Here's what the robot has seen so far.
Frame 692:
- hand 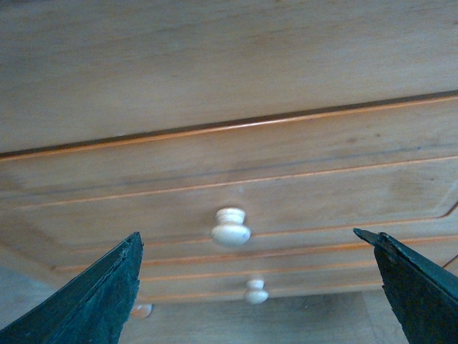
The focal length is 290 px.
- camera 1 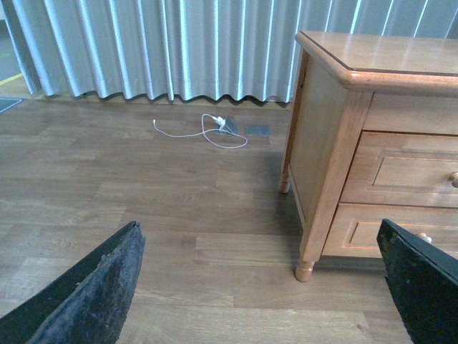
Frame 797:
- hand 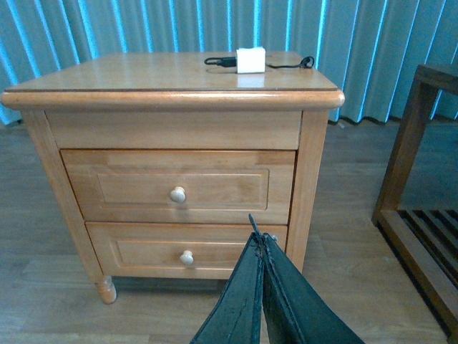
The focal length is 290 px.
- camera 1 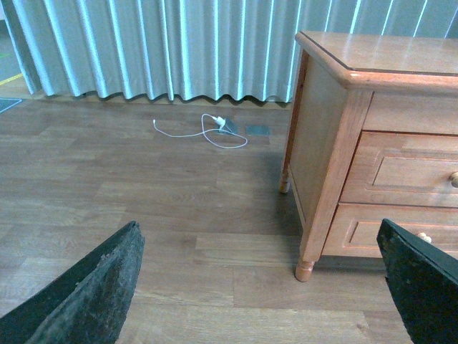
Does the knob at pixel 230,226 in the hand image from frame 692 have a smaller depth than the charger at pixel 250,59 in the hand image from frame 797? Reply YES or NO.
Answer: YES
